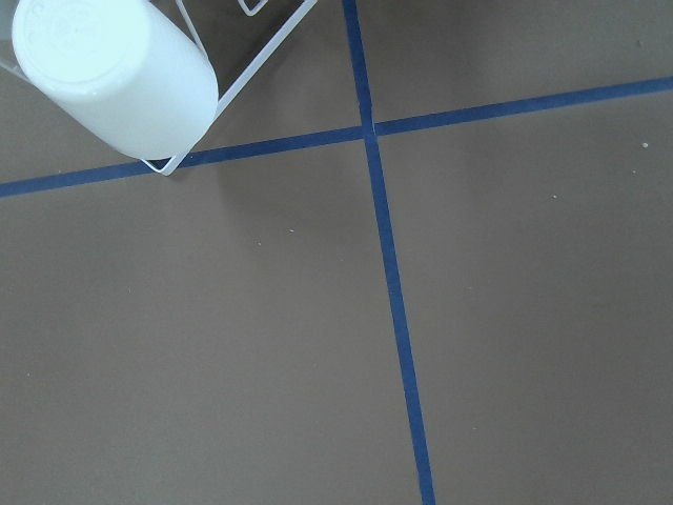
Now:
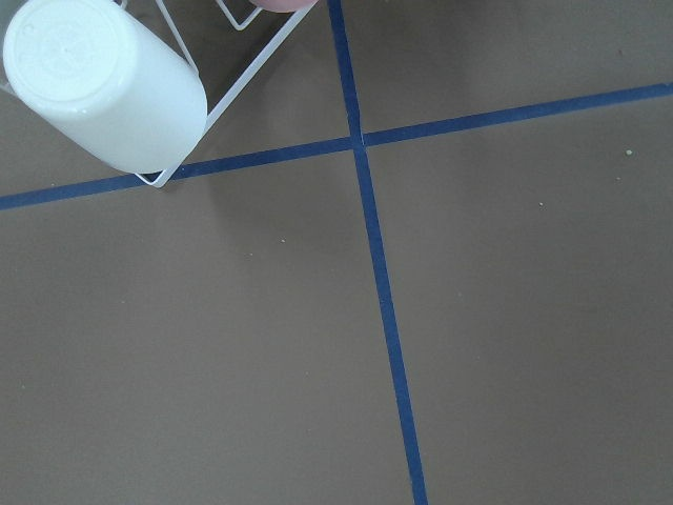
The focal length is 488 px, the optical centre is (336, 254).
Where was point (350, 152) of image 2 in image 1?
[361, 141]
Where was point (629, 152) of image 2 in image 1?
[645, 144]
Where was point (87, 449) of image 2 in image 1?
[93, 438]
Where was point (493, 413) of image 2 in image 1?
[502, 409]
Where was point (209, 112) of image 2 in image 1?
[219, 99]
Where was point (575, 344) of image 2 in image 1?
[587, 340]
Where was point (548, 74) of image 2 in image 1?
[564, 64]
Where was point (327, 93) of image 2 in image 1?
[338, 81]
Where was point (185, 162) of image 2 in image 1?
[194, 149]
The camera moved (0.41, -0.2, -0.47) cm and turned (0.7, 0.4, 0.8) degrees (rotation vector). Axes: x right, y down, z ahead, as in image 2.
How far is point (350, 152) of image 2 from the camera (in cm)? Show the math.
In image 1: (361, 141)
Lens distortion: small
Corrected for the turn = (361, 141) rotated by (-0.7, -0.4, -0.8) degrees = (356, 147)
Disparity in x = 356 - 350 = 6 px, too small to triangulate
Estimated depth: about 36.4 cm
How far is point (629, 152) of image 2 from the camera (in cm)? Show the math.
In image 1: (645, 144)
Lens distortion: small
Corrected for the turn = (645, 144) rotated by (-0.7, -0.4, -0.8) degrees = (638, 146)
Disparity in x = 638 - 629 = 9 px, too small to triangulate
Estimated depth: about 36.2 cm
